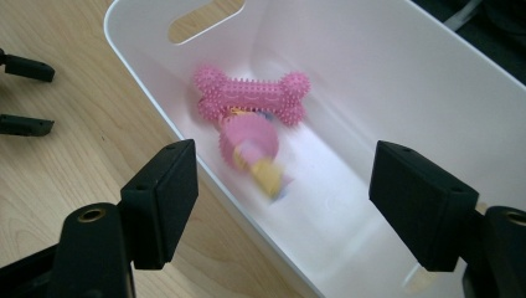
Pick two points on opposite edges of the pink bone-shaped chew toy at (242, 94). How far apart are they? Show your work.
Physical size ≈ 10.0 cm
Edge pixels: (203, 92), (302, 99)
Apparent size = √((302 − 203)² + (99 − 92)²) = 99 px
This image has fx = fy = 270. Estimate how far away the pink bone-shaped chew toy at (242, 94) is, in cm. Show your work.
Depth = focal length × physical size ÷ apparent size = 270 × 10.0 ÷ 99 = 27.3 cm
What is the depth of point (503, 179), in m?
0.18
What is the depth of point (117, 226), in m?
0.06
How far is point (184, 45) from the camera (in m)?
0.24
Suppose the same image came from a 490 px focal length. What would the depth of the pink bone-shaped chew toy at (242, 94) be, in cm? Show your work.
Depth = focal length × physical size ÷ apparent size = 490 × 10.0 ÷ 99 = 49.5 cm
